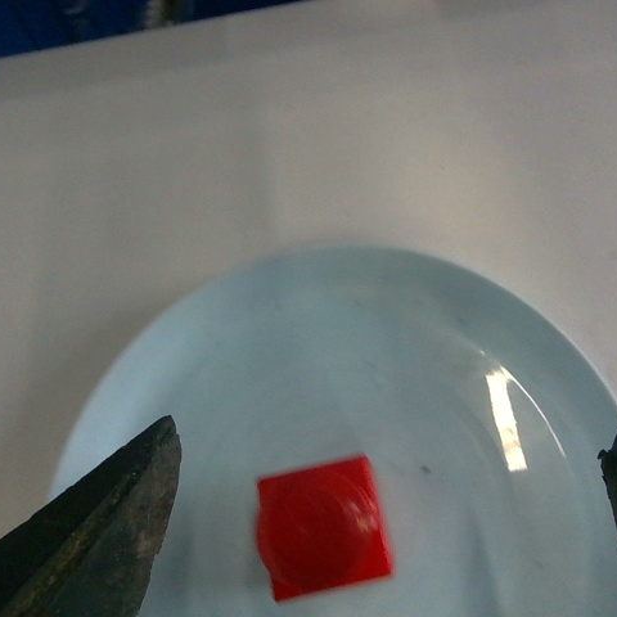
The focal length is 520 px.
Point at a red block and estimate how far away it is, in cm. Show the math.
Position in the image: (320, 525)
Endpoints: (256, 544), (382, 514)
Size in the image = √((382 - 256)² + (544 - 514)²) = 130 px
Physical size ≈ 3.1 cm
Distance = focal length × physical size / size in the image = 520 × 3.1 / 130 = 12.4 cm
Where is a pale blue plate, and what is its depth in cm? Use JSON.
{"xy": [440, 347], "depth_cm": 18.6}
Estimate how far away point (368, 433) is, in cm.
17.8
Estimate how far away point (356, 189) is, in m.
0.22
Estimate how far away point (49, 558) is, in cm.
6.4
